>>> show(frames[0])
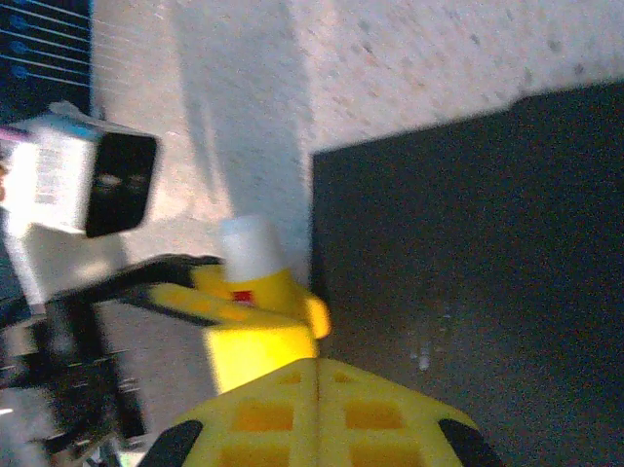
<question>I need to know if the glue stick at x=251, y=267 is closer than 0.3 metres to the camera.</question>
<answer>yes</answer>
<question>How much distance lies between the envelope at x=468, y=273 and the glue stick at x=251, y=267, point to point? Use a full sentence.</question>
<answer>Going straight from the envelope at x=468, y=273 to the glue stick at x=251, y=267 covers 0.074 metres.</answer>
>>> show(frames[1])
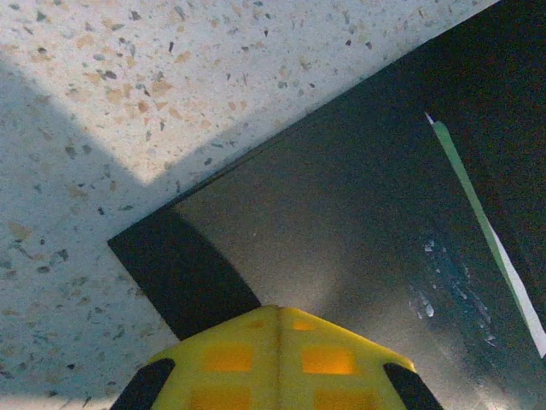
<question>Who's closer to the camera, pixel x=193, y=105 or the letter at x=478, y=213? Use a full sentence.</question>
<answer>Of pixel x=193, y=105 and the letter at x=478, y=213, the shallower in depth is pixel x=193, y=105.</answer>
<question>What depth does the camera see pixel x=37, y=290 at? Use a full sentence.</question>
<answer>Seen from the camera, pixel x=37, y=290 lies at a depth of 0.071 metres.</answer>
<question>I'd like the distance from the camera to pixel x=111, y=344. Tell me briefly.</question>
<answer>The range from the camera to pixel x=111, y=344 is 0.077 metres.</answer>
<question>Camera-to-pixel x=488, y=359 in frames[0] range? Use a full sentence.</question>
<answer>The estimated depth of pixel x=488, y=359 in frames[0] from the camera is 0.114 metres.</answer>
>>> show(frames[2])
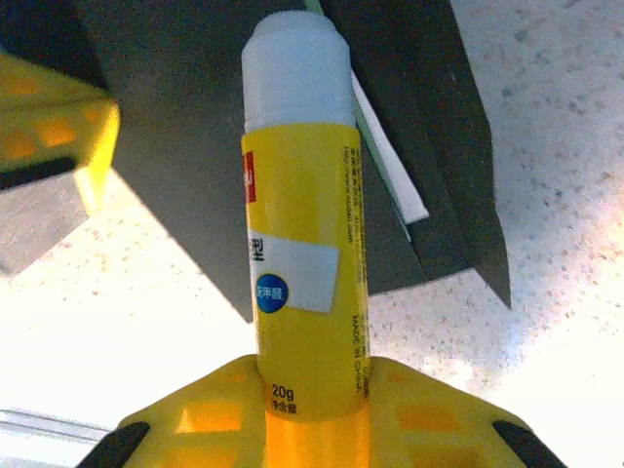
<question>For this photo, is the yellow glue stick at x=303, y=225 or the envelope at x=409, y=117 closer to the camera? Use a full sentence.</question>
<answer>Of the yellow glue stick at x=303, y=225 and the envelope at x=409, y=117, nearest the camera position is the yellow glue stick.</answer>
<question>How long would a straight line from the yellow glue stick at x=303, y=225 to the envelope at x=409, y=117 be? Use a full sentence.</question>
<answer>The 3D distance between the yellow glue stick at x=303, y=225 and the envelope at x=409, y=117 comes to 0.087 metres.</answer>
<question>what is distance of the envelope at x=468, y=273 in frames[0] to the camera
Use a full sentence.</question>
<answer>The distance between the lens and the envelope at x=468, y=273 in frames[0] is 0.118 metres.</answer>
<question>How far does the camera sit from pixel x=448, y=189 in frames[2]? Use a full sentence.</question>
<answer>The distance from the camera to pixel x=448, y=189 in frames[2] is 0.154 metres.</answer>
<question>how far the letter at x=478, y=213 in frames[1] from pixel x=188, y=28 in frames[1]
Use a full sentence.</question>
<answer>The letter at x=478, y=213 in frames[1] and pixel x=188, y=28 in frames[1] sit about 0.124 metres from each other.</answer>
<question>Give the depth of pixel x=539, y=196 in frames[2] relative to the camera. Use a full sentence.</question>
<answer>The distance between the lens and pixel x=539, y=196 in frames[2] is 0.153 metres.</answer>
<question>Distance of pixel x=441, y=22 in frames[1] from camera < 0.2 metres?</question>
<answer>yes</answer>
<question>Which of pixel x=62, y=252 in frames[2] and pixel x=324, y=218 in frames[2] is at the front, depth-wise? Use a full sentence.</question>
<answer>Pixel x=62, y=252 in frames[2] and pixel x=324, y=218 in frames[2] differ in depth, and the closer of them is pixel x=324, y=218 in frames[2].</answer>
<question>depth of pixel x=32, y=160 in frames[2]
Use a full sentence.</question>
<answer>Pixel x=32, y=160 in frames[2] has a depth from the camera of 0.107 metres.</answer>
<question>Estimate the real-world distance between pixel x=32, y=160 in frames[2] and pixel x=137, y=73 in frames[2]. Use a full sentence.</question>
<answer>Measured point to point, pixel x=32, y=160 in frames[2] and pixel x=137, y=73 in frames[2] are 0.049 metres apart.</answer>
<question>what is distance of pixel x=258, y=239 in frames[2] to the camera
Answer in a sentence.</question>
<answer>The distance between the camera and pixel x=258, y=239 in frames[2] comes out to 0.072 metres.</answer>
